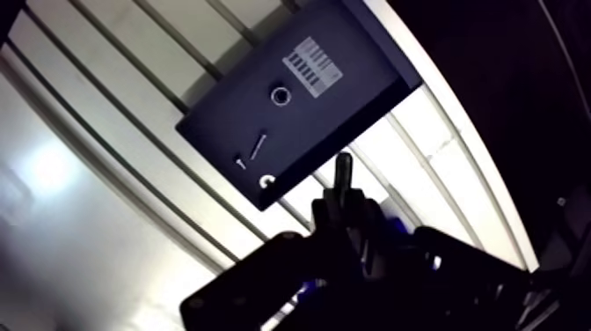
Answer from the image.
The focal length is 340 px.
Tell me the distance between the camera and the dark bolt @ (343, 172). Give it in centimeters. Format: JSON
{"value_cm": 17}

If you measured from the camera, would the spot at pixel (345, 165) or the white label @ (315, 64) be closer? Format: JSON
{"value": "spot at pixel (345, 165)"}

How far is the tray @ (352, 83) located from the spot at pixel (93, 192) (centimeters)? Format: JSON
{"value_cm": 32}

